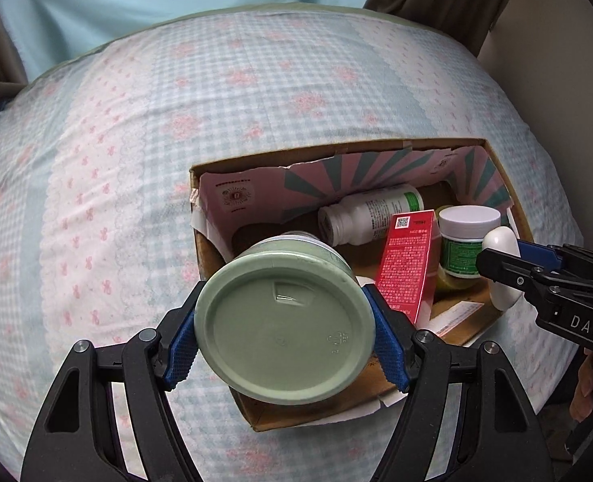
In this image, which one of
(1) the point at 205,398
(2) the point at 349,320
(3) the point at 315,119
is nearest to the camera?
(2) the point at 349,320

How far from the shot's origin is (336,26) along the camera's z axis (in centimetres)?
38.8

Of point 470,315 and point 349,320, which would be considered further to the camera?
point 470,315

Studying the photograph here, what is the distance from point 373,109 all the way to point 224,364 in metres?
0.362

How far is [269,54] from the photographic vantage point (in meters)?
0.331

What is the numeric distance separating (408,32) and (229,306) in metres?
0.738

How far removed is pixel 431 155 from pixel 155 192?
0.295 meters

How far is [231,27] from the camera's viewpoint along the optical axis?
1.135ft

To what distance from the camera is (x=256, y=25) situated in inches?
14.02

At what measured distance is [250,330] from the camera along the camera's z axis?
0.088m

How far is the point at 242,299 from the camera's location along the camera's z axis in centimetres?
8.8

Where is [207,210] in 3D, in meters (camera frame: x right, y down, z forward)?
(-0.061, -0.020, 0.163)

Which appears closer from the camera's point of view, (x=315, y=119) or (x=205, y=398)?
(x=205, y=398)

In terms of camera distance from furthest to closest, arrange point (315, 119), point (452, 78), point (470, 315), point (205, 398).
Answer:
point (452, 78), point (315, 119), point (205, 398), point (470, 315)

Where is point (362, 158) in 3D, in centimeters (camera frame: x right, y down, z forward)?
(5.4, -6.7, 19.1)

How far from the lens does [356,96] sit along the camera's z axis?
321mm

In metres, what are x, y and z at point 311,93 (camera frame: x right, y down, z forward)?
(0.023, -0.210, 0.311)

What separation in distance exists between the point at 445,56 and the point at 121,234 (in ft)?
2.591

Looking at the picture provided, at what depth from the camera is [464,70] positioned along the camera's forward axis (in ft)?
1.391

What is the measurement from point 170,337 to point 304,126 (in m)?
0.285

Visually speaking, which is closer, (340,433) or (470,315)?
(470,315)

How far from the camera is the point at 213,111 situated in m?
0.282

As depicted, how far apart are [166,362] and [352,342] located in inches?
2.60
